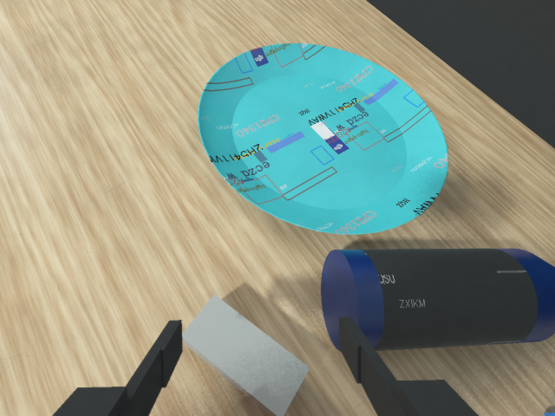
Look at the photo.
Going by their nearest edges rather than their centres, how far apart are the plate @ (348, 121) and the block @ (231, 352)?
7.4 centimetres.

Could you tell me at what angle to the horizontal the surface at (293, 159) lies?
0 degrees.

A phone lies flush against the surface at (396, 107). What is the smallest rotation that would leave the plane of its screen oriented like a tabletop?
24 degrees.

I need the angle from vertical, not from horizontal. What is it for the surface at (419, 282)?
90 degrees.

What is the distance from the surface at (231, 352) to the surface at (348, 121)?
24.8 centimetres.

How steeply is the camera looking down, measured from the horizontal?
58 degrees.

